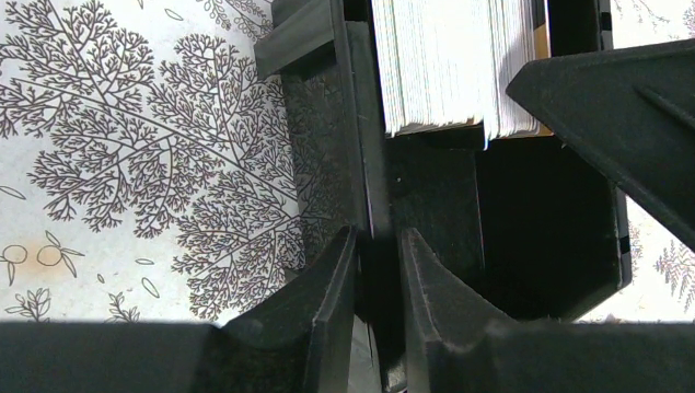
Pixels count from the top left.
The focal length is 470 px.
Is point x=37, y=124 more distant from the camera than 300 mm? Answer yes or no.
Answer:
No
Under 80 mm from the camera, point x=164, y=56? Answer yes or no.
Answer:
No
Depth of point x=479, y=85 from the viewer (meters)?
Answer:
0.14 m
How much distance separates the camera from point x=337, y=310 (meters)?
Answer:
0.09 m
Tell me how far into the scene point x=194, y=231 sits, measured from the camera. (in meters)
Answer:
0.18 m
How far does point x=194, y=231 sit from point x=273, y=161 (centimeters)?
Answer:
4 cm
